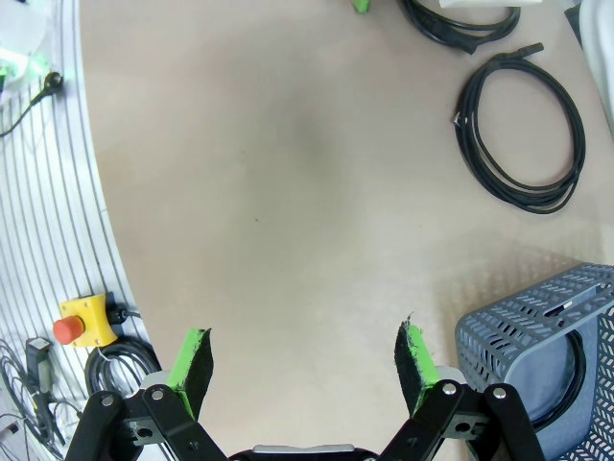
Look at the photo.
**Question:** Is it the case that the point at 48,107 lies farther from the camera than the point at 348,228?
**Answer:** yes

**Question:** Give the depth of the point at 434,301 relative to the camera.
**Answer:** 31.9 cm.

**Question:** is the point at 92,91 more distant from the lens than the point at 15,328
**Answer:** no

**Question:** Along the viewing direction, how far away is the point at 76,72?
**Answer:** The point at 76,72 sits about 44.8 cm away.

**Question:** How far off is the point at 76,72 from the point at 434,301?
**Answer:** Straight line: 63.1 cm.

**Question:** Depth of the point at 228,88 from the viewer?
**Answer:** Somewhere near 31.0 cm.

**Question:** Find the real distance, not the image one, between the point at 15,328 and the point at 228,88.
**Answer:** approx 62.5 cm

**Question:** How far is it from the point at 348,228 over to the point at 48,107?
**Answer:** The distance is about 55.7 cm.

